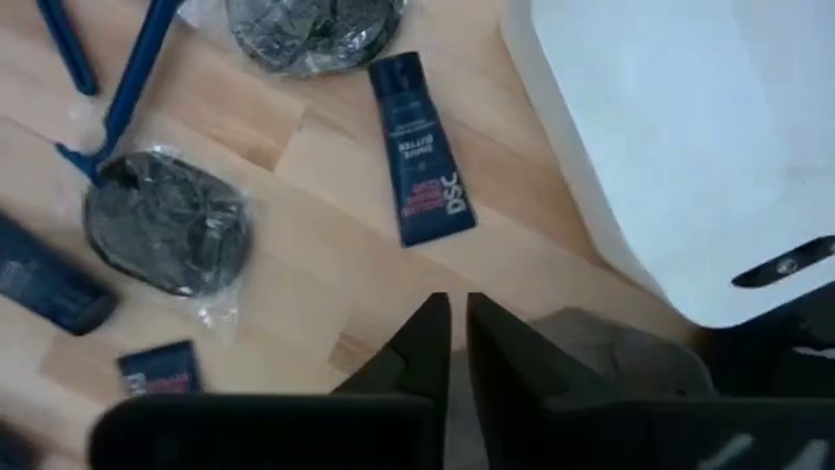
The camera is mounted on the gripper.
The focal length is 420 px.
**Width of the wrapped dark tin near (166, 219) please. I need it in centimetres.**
9.4

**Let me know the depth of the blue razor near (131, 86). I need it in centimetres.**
22.1

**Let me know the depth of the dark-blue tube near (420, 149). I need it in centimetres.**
23.9

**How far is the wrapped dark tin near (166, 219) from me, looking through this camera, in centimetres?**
23.5

